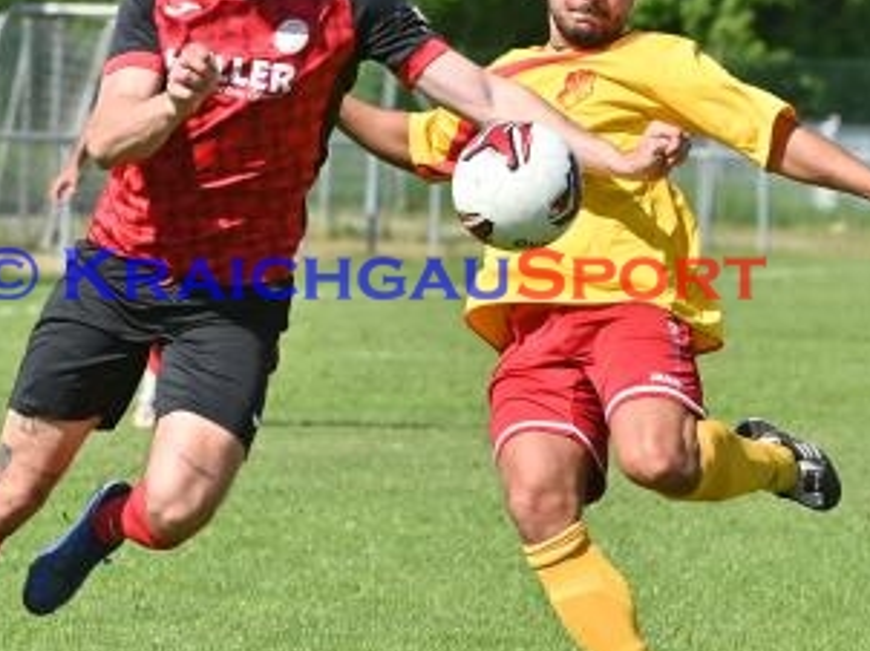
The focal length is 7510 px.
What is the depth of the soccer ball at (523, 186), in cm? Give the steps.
Opposite edges: (451, 186), (581, 186)
True size ~ 27.0 cm
Size in pixels = 581 - 451 = 130 px
Depth = focal length * true size / size in pixels = 7510 * 27.0 / 130 = 1559.8 cm
